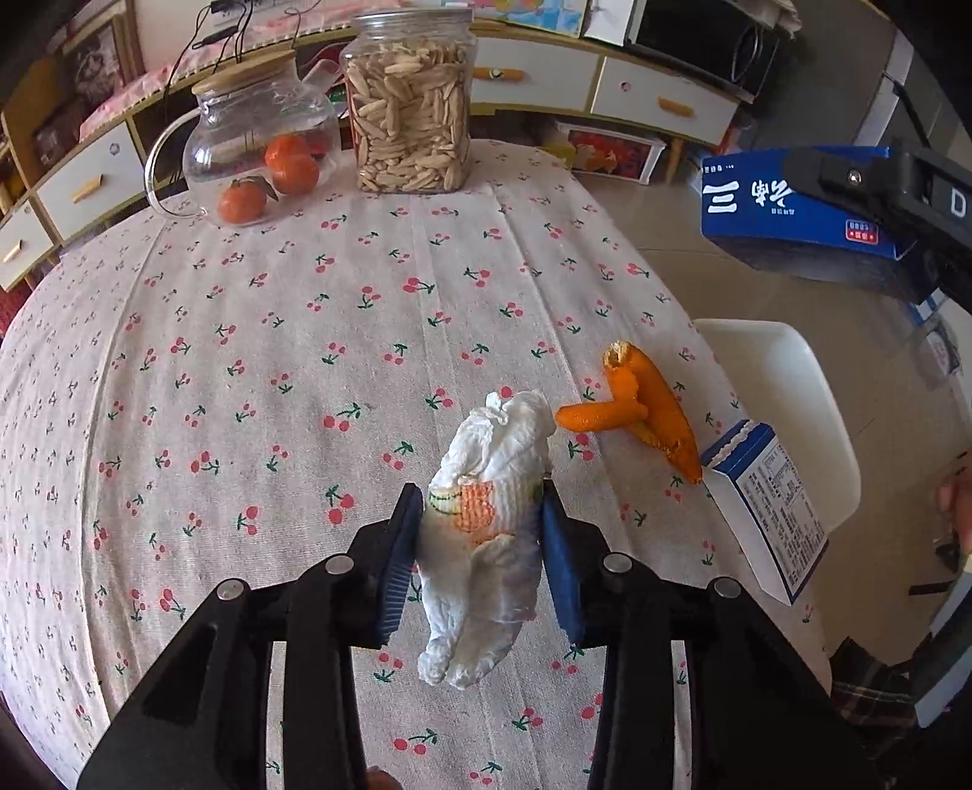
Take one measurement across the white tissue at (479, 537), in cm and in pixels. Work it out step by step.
True span ≈ 3.5 cm
Endpoints: (419, 531), (538, 543)
Span in pixels = √((538 - 419)² + (543 - 531)²) = 120 px
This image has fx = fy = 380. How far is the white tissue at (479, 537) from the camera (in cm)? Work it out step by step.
Distance from the camera = focal length × true span / span in pixels = 380 × 3.5 / 120 = 11.1 cm
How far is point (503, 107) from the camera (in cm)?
64.6
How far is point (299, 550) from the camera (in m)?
0.140
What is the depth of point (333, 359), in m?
0.184
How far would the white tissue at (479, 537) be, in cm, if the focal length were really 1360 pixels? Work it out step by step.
Distance from the camera = focal length × true span / span in pixels = 1360 × 3.5 / 120 = 39.7 cm
